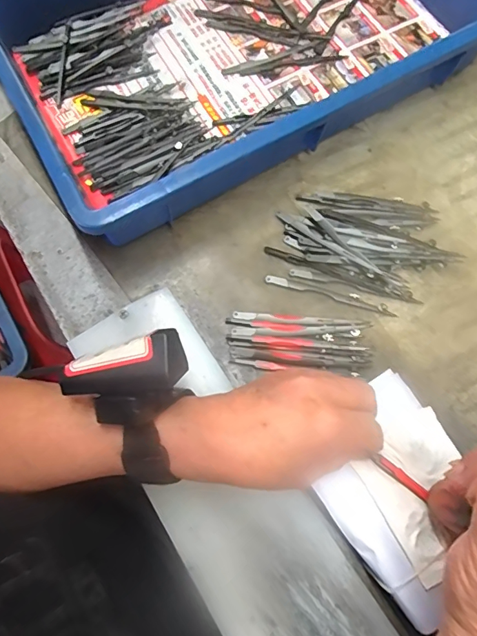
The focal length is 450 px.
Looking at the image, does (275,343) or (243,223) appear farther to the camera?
(243,223)

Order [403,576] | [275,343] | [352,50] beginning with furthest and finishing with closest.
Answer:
[352,50] > [275,343] > [403,576]

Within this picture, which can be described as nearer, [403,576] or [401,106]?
[403,576]

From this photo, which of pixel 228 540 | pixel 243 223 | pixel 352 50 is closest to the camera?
pixel 228 540

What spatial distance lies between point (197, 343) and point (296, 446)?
13.3cm

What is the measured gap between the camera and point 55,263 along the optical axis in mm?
379

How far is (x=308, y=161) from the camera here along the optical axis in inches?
16.35

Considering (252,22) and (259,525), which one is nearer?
(259,525)

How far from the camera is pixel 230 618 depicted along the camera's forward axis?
314mm

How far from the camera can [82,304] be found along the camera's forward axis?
0.37 meters

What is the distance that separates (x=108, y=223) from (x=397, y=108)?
30.9 centimetres

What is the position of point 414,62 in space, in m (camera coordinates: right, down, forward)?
(0.139, -0.205, 0.354)

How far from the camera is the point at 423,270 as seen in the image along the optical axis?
0.39 m

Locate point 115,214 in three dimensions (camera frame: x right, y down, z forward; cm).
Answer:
(-8.9, -7.6, 31.1)

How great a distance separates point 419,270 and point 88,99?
0.35m

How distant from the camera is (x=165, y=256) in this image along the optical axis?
0.39 meters

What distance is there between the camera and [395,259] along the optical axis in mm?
379

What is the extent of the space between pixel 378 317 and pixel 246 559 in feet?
0.67

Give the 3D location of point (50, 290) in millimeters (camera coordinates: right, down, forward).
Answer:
(-161, -24, 370)

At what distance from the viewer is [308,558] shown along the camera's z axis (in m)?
0.32

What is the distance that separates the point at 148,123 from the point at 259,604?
15.31 inches

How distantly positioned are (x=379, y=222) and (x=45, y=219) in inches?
11.70

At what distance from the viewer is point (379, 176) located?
16.41 inches
